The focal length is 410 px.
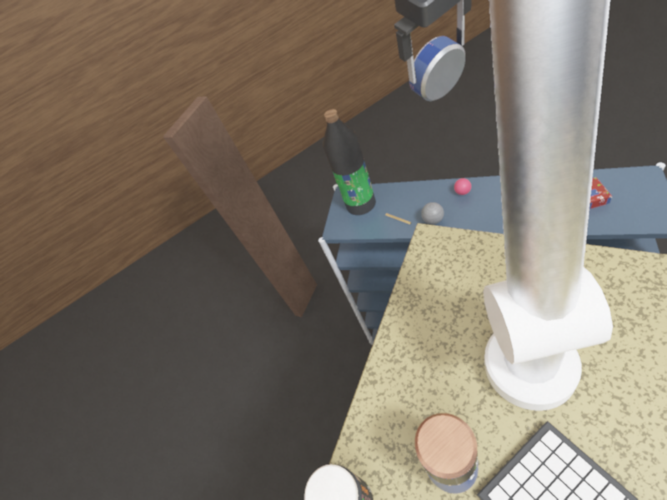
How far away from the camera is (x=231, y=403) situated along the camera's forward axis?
1.676 m

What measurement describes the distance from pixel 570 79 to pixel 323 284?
1679 millimetres

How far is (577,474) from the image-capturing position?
479 mm

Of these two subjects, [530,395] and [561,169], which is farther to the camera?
[530,395]

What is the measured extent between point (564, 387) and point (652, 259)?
0.269 meters

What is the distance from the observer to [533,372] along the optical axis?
0.503 meters

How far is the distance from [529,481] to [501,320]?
0.702 ft

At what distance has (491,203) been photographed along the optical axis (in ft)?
3.444

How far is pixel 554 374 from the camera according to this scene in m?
0.517

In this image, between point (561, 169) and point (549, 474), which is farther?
point (549, 474)

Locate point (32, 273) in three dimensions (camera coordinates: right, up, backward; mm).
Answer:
(-1561, -123, -2115)

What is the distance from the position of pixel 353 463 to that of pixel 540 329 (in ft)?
1.058

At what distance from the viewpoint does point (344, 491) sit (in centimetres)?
46.2

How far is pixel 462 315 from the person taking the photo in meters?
0.652

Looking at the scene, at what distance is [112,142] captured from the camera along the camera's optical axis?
195.9cm

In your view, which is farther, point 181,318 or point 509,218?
point 181,318

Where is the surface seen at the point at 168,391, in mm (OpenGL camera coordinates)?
(-726, -623, -1796)
